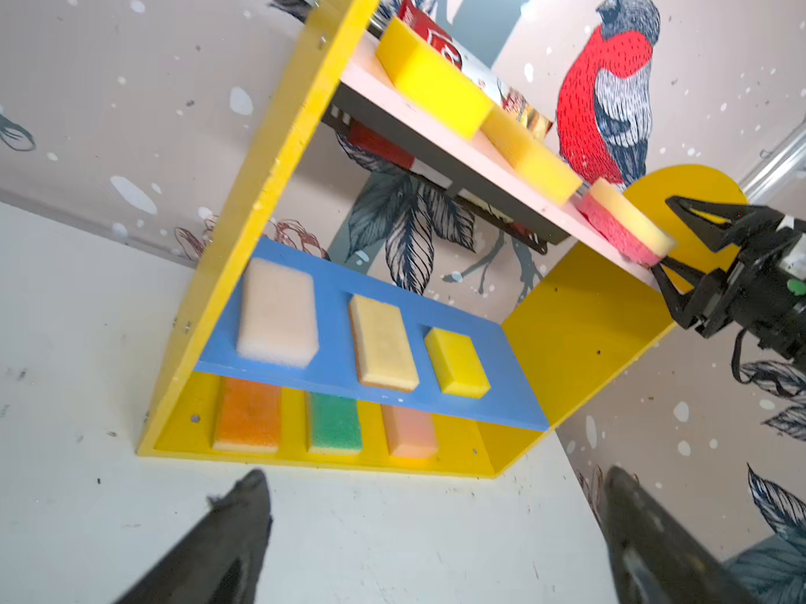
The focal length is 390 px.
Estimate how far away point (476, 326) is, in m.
0.682
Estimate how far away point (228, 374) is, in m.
0.352
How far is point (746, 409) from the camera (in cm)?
66.9
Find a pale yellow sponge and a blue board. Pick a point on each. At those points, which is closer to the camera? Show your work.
Pale yellow sponge: at (386, 367), depth ≈ 44.0 cm
Blue board: at (510, 406), depth ≈ 57.0 cm
Compare the depths: 44.0 < 57.0
Closer: pale yellow sponge
